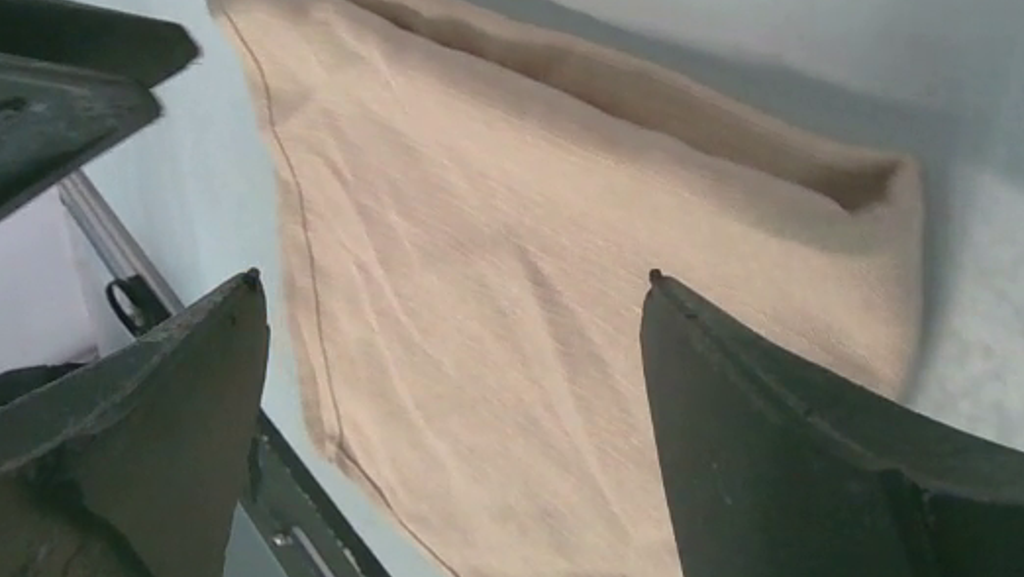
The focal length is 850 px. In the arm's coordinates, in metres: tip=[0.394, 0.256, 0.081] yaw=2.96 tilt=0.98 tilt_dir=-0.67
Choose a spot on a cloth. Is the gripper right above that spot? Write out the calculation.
Cloth: at (514, 169)
Spot straight below the gripper: (652, 199)
Gap right in the image: about -0.050 m
Gap up in the image: about -0.015 m (measured in the arm's xy plane; from this camera angle, the point appears above the landing spot)
Image right, in the arm's axes = (cos(yaw), sin(yaw)) = (cos(2.96), sin(2.96)) = (-0.984, 0.181)
Image up, in the arm's axes = (-sin(yaw), cos(yaw)) = (-0.181, -0.984)
Move = gap right * image right + gap up * image up = -0.050 * (-0.984, 0.181) + (-0.015) * (-0.181, -0.984) = (0.052, 0.006) m
New position = tip + move = (0.394, 0.256) + (0.052, 0.006) = (0.446, 0.262) m
Length of the move = sqrt(0.052^2 + 0.006^2) = 0.052 m
Lined up (within 0.02 m)? 0.052 >= 0.02, so no
